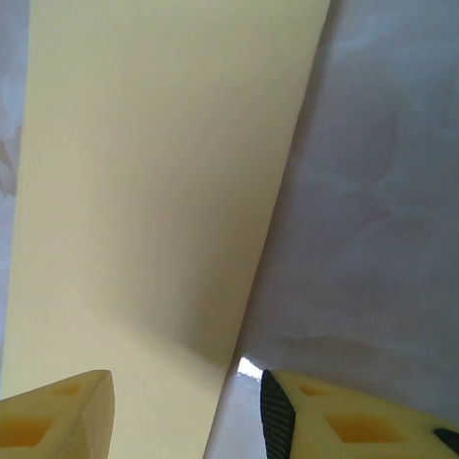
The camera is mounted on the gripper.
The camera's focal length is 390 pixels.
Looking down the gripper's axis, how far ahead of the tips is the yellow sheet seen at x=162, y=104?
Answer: Roughly 1.6 in.
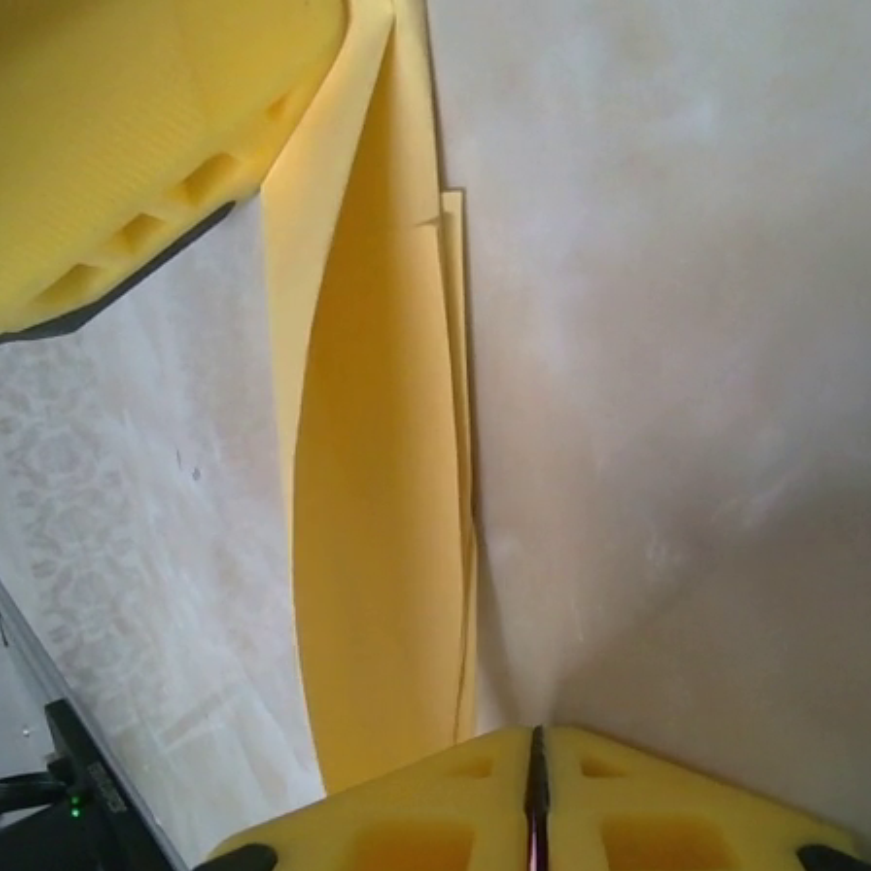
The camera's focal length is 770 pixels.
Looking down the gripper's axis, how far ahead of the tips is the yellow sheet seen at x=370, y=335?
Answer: Roughly 0.9 in.
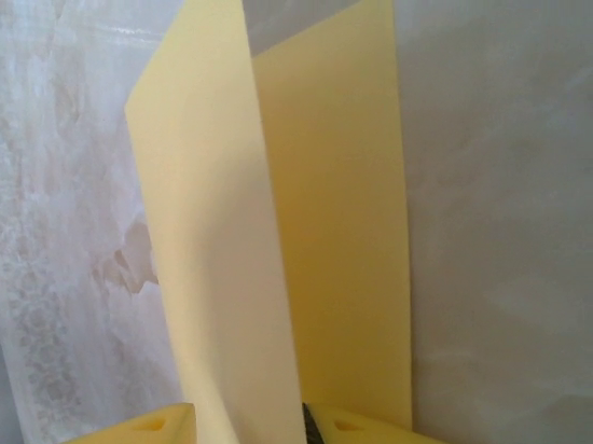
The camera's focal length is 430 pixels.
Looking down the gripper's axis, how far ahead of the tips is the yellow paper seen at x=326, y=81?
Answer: Roughly 0.9 in.
